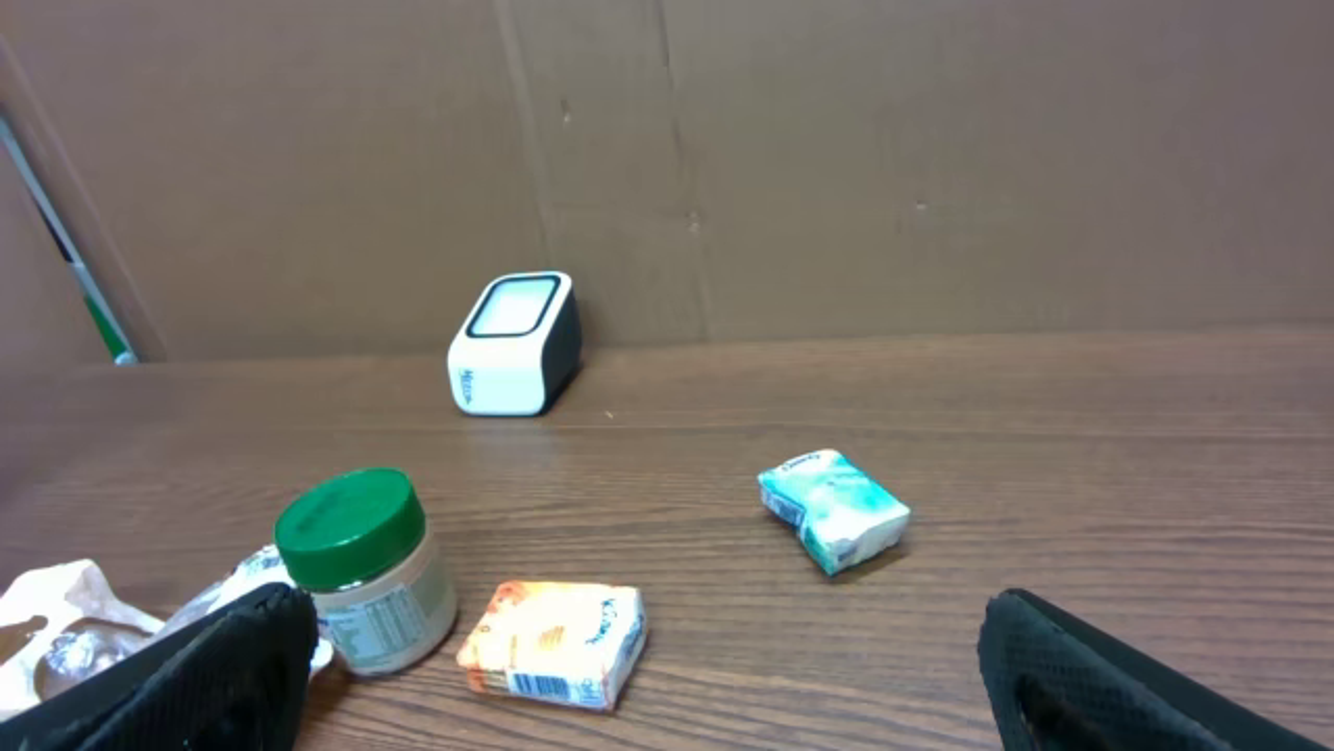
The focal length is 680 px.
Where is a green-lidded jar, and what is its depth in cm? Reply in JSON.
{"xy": [355, 541], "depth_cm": 30.4}
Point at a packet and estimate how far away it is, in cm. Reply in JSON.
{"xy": [845, 514], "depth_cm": 34.6}
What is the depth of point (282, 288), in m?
0.81
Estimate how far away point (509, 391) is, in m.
0.57
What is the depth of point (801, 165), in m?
0.57
